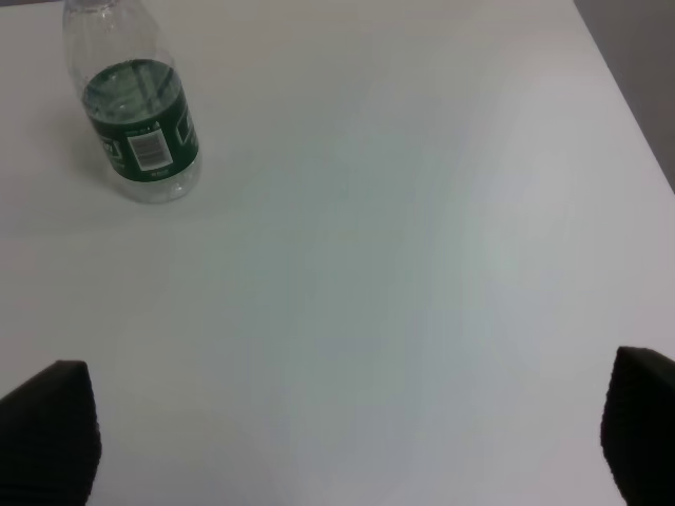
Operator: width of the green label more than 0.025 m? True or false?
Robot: True.
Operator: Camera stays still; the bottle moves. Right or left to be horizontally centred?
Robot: Right.
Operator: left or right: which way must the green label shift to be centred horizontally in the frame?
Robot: Right.
